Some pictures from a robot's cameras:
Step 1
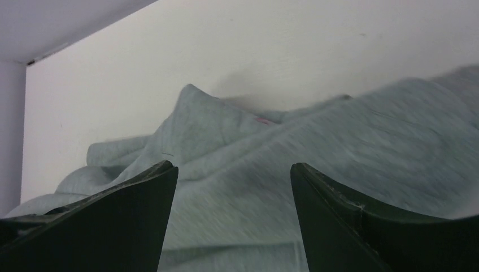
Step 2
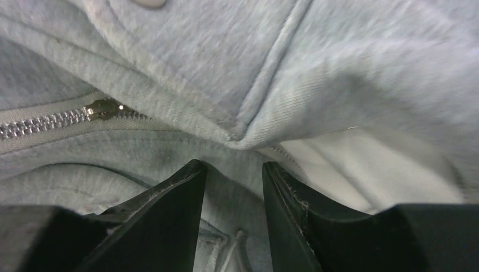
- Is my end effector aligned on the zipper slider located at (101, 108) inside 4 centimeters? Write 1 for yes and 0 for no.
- 0
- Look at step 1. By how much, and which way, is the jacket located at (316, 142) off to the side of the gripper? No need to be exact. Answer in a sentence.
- The left/right displacement of the jacket located at (316, 142) relative to the tool tip is 8 centimeters to the right.
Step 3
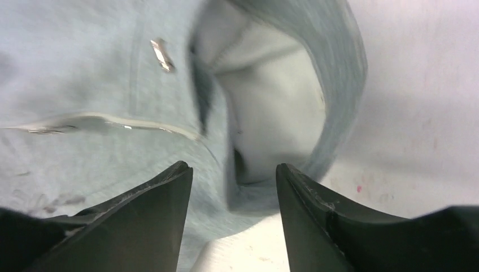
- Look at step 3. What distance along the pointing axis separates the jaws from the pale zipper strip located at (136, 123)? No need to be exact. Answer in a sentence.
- The approach-axis offset between the TCP and the pale zipper strip located at (136, 123) is 7 centimeters.
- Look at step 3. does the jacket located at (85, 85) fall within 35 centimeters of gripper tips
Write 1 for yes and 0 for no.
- 1
